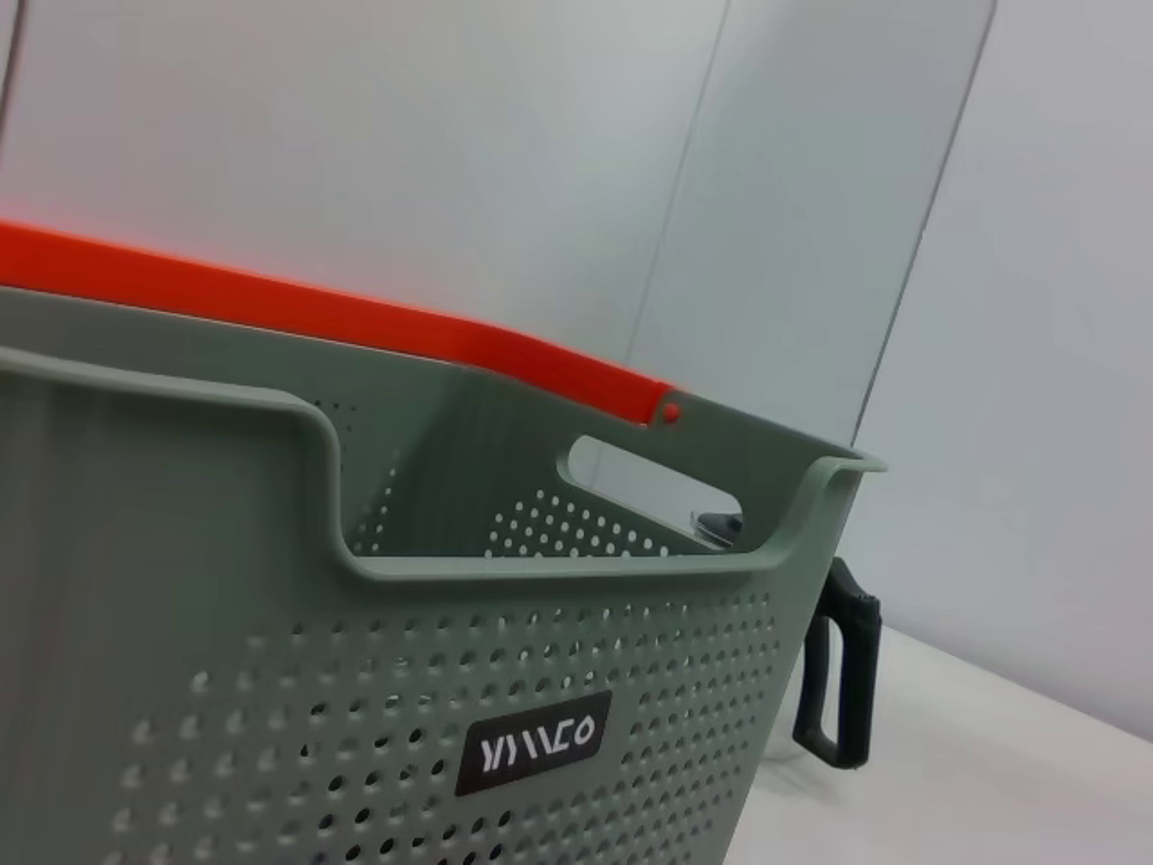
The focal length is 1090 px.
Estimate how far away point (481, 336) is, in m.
0.563
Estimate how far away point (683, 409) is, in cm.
51.1
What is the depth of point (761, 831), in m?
0.529
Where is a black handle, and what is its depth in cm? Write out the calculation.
Position in the image: (842, 685)
Endpoints: (828, 765), (853, 577)
Size in pixels = √((853 − 828)² + (765 − 577)²) = 190 px
Actual size ≈ 10.0 cm
Distance = focal length × actual size / size in pixels = 1090 × 10.0 / 190 = 57.4 cm
